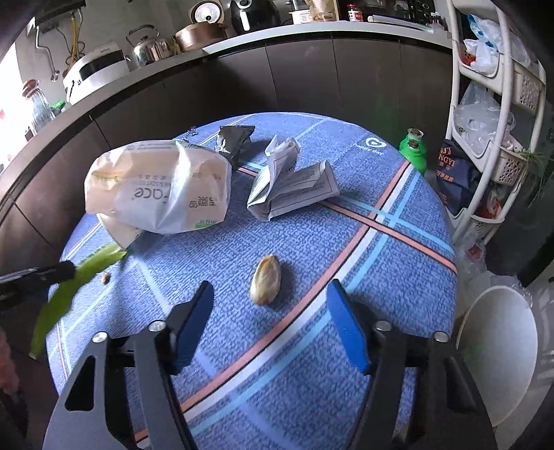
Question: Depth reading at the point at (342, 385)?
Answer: around 0.091m

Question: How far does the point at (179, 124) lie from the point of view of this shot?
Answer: around 0.745m

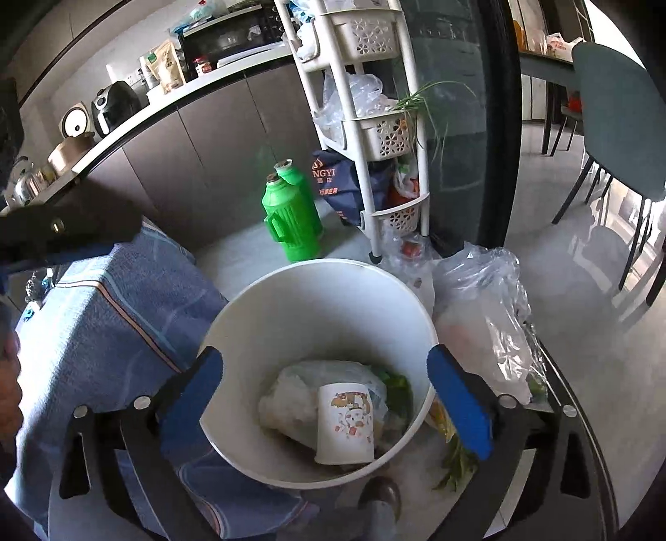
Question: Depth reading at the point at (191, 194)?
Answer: around 0.983m

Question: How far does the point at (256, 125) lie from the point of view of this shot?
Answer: around 0.882m

